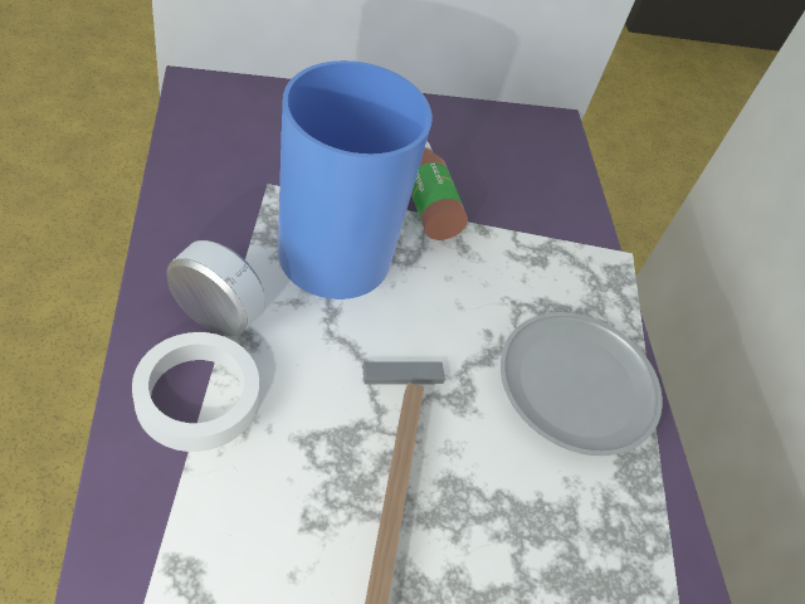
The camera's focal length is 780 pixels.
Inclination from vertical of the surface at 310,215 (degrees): 2
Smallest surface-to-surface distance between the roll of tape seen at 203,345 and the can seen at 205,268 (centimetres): 0.8
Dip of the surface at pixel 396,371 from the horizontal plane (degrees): 1
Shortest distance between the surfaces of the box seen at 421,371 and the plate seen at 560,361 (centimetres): 5.3
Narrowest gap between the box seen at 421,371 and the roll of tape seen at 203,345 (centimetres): 9.3
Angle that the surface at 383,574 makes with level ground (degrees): 0
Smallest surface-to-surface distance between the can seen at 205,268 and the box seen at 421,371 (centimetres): 10.0
